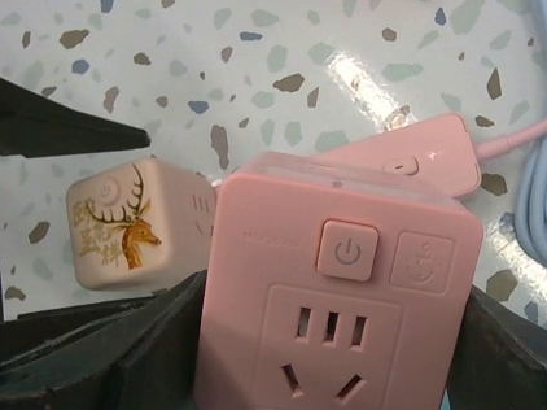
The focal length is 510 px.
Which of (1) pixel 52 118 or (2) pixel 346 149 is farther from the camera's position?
(2) pixel 346 149

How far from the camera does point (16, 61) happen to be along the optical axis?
42.2cm

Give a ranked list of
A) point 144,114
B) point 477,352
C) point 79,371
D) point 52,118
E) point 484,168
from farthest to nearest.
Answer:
point 144,114 > point 484,168 > point 52,118 > point 477,352 > point 79,371

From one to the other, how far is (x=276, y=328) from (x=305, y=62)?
9.72 inches

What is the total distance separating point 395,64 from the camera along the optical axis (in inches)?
11.94

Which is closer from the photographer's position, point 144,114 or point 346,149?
point 346,149

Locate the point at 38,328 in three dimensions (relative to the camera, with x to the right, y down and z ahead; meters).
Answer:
(-0.092, 0.049, 0.209)

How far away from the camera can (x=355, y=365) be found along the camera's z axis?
0.356ft

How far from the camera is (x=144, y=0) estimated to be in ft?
1.26

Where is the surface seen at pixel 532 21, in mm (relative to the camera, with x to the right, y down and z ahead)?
(146, -104, 276)

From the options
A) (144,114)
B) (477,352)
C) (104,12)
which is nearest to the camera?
(477,352)

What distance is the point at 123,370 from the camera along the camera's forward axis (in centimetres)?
8.5

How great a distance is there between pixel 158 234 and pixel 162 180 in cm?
2.6

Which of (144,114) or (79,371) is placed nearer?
(79,371)

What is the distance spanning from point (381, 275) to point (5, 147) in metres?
0.23

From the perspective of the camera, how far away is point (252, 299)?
0.11 metres

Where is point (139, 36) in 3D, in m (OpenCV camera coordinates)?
(-0.095, -0.120, 0.380)

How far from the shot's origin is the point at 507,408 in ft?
0.27

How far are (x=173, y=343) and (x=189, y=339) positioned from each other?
0.040 feet

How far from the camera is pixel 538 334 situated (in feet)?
0.30

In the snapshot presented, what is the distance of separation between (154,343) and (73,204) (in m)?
0.18

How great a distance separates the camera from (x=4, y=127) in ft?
0.80

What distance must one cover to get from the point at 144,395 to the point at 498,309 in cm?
7.4
